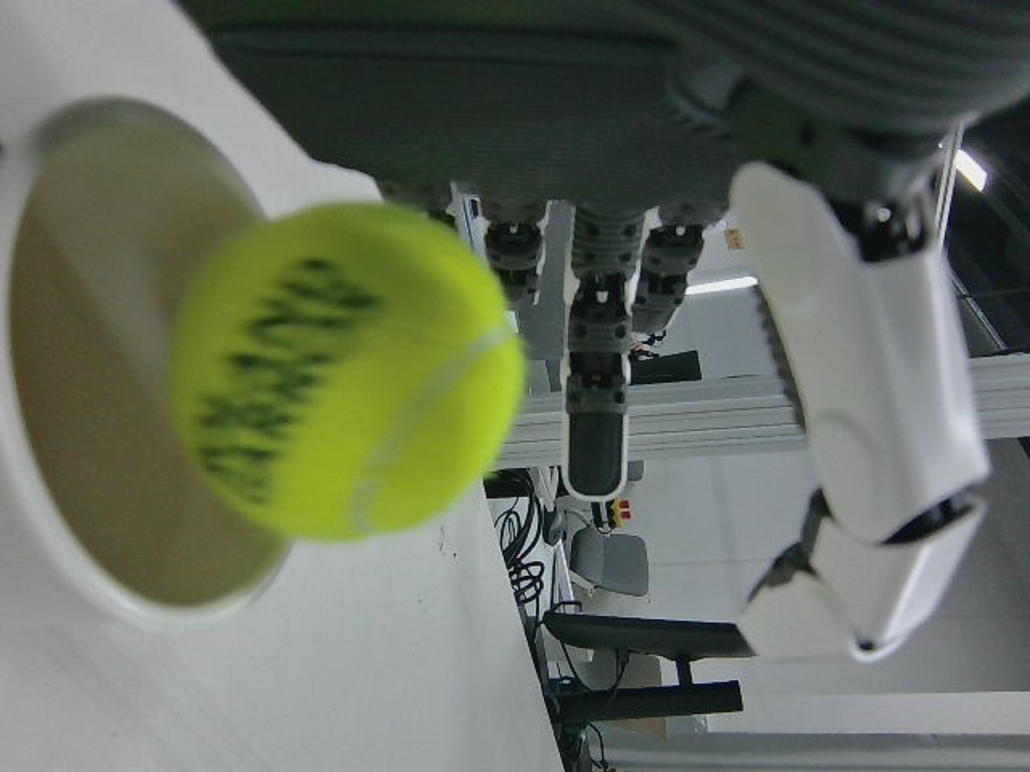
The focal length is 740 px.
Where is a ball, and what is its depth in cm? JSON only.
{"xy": [348, 362], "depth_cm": 12.2}
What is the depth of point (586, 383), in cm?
20.8
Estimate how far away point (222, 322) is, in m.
0.128
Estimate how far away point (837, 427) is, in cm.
9.2
